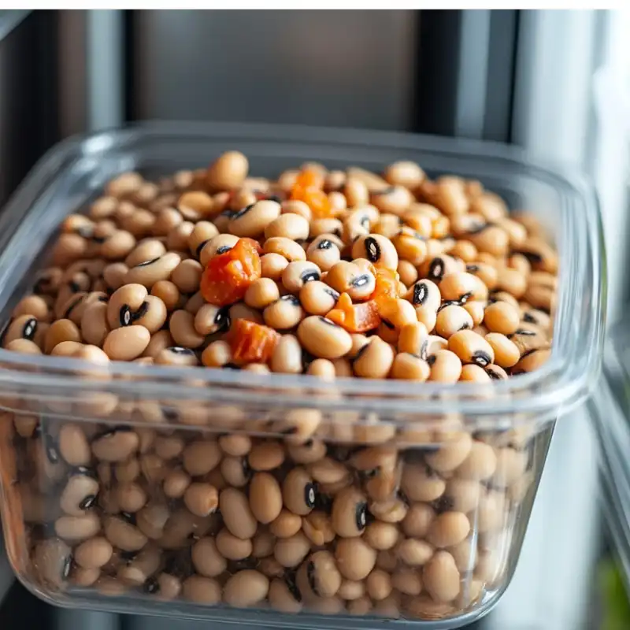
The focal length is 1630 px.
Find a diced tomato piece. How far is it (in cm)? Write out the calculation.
Position in the image: (231, 273)
Edge pixels: (207, 301), (257, 243)
Size in pixels = √((257 - 207)² + (301 - 243)²) = 77 px
True size ≈ 1.5 cm
Distance from the camera = focal length × true size / size in pixels = 1630 × 1.5 / 77 = 31.8 cm
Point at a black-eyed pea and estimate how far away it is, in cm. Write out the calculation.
Position in the image: (153, 270)
Edge pixels: (125, 282), (181, 258)
Size in pixels = √((181 - 125)² + (282 - 258)²) = 61 px
True size ≈ 1.2 cm
Distance from the camera = focal length × true size / size in pixels = 1630 × 1.2 / 61 = 32.1 cm
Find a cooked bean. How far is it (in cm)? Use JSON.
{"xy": [246, 588], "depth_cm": 31.3}
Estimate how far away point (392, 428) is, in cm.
29.7
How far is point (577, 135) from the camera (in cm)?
43.3
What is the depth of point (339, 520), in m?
0.30
